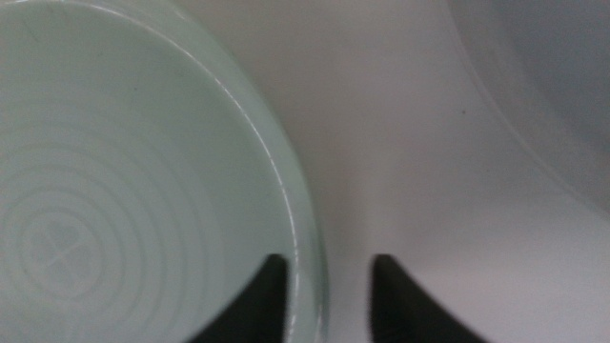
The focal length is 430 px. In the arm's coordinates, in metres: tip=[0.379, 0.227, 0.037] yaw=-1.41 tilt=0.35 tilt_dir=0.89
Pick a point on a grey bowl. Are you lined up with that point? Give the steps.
Grey bowl: at (562, 87)
Spot straight below the gripper: (342, 261)
Gap right in the picture ≈ 0.061 m
Gap up in the picture ≈ 0.054 m
Picture right, in the arm's axes = (cos(yaw), sin(yaw)) = (cos(-1.41), sin(-1.41)) = (0.160, -0.987)
Picture up, in the arm's axes = (-sin(yaw), cos(yaw)) = (0.987, 0.160)
Move = gap right × picture right + gap up × picture up = 0.061 × (0.160, -0.987) + 0.054 × (0.987, 0.160) = (0.063, -0.052) m
Goal = tip + move = (0.379, 0.227) + (0.063, -0.052) = (0.442, 0.175) m
Length of the move = √(0.063² + (-0.052)²) = 0.082 m
Lined up (within 0.02 m)? 0.082 ≥ 0.02, so no
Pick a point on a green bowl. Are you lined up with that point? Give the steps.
Green bowl: at (125, 191)
Spot straight below the gripper: (342, 261)
Gap right in the picture ≈ -0.073 m
Gap up in the picture ≈ 0.021 m
Picture right, in the arm's axes = (cos(yaw), sin(yaw)) = (cos(-1.41), sin(-1.41)) = (0.160, -0.987)
Picture up, in the arm's axes = (-sin(yaw), cos(yaw)) = (0.987, 0.160)
Move = gap right × picture right + gap up × picture up = -0.073 × (0.160, -0.987) + 0.021 × (0.987, 0.160) = (0.009, 0.075) m
Goal = tip + move = (0.379, 0.227) + (0.009, 0.075) = (0.388, 0.302) m
Length of the move = √(0.009² + 0.075²) = 0.076 m
Lined up (within 0.02 m)? 0.076 ≥ 0.02, so no
